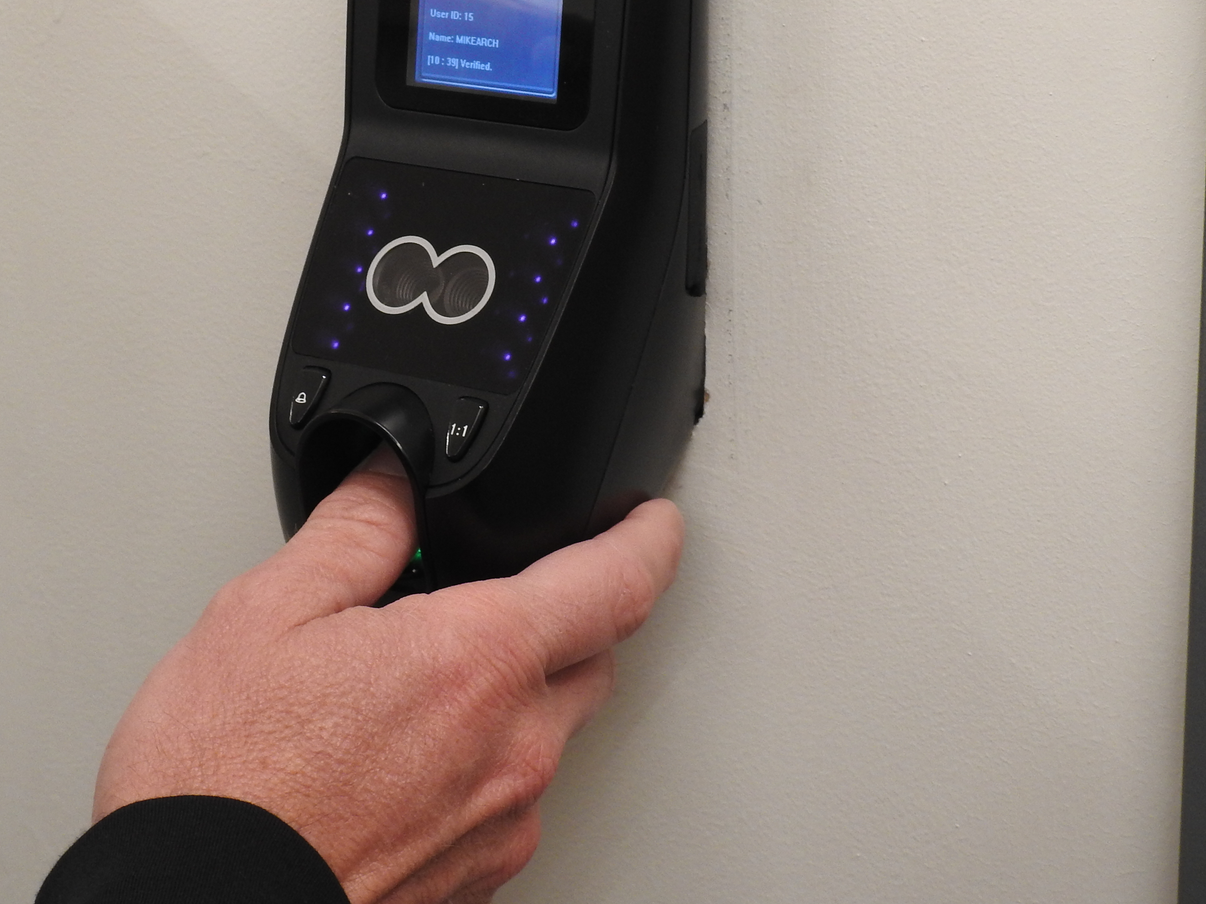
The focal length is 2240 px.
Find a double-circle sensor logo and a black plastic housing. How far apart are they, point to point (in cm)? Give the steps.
Double-circle sensor logo: pixel (430, 279), depth ≈ 48.8 cm
Black plastic housing: pixel (525, 158), depth ≈ 48.7 cm
Difference in the image plane ≈ 3.4 cm
Depth difference = 48.8 − 48.7 = 0.1 cm
Total distance = √(difference in the image plane² + depth difference²) = √(3.4² + 0.1²) = 3.4 cm
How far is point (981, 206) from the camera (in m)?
0.480
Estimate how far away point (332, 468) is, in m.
0.497
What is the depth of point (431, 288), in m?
0.488
